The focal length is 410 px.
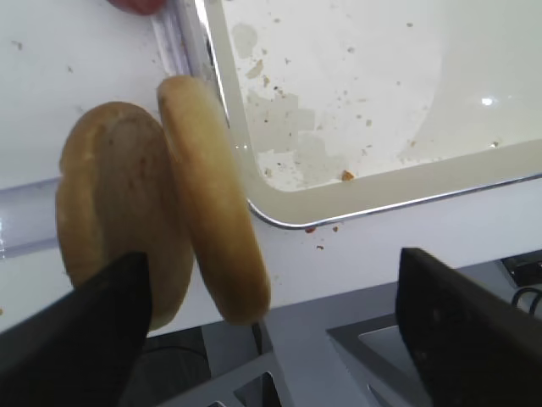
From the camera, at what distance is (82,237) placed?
0.391 feet

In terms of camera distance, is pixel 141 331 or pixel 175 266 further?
pixel 175 266

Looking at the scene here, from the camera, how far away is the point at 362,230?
232 mm

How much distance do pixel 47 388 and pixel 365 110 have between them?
0.586ft

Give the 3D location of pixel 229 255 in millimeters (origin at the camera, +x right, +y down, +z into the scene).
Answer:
(-12, 20, 117)

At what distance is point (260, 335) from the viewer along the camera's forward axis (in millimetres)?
526

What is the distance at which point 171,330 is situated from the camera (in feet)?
0.79

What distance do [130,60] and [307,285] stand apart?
151 millimetres

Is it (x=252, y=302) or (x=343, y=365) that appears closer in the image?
(x=252, y=302)

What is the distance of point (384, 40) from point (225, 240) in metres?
0.14

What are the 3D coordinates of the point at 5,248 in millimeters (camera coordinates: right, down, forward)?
(-134, 32, 210)

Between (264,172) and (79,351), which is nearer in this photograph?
(79,351)

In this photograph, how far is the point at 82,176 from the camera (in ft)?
0.40

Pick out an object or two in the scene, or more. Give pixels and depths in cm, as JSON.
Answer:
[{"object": "tray", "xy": [381, 190], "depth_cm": 21.0}]

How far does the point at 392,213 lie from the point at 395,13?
4.05 inches

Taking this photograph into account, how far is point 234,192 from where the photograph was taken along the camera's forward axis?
0.12 meters

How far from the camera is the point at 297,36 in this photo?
19.5cm

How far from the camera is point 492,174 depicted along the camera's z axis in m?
0.21
